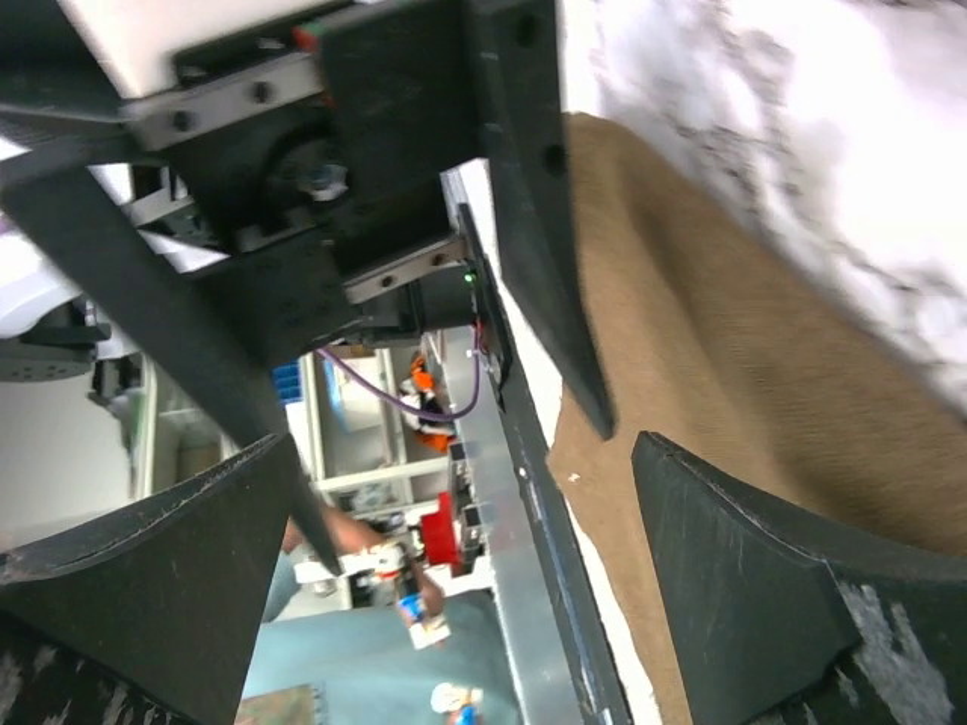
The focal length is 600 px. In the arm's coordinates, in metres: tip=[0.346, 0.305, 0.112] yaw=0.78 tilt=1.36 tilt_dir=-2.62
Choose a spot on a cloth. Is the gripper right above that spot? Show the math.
Cloth: pixel (730, 358)
Going straight down, the gripper lands at: (785, 390)
Gap right in the picture ≈ -0.025 m
Gap up in the picture ≈ -0.006 m (as if seen from straight overhead; perspective puts the point's pixel above the landing spot)
Picture right, in the arm's axes = (cos(yaw), sin(yaw)) = (cos(0.78), sin(0.78)) = (0.711, 0.703)
Picture up, in the arm's axes = (-sin(yaw), cos(yaw)) = (-0.703, 0.711)
Move = gap right * picture right + gap up * picture up = -0.025 * (0.711, 0.703) + (-0.006) * (-0.703, 0.711) = (-0.014, -0.022) m
New position = tip + move = (0.346, 0.305) + (-0.014, -0.022) = (0.332, 0.283) m
Distance to move = sqrt((-0.014)^2 + (-0.022)^2) = 0.026 m
Lined up (within 0.02 m)? 0.026 >= 0.02, so no
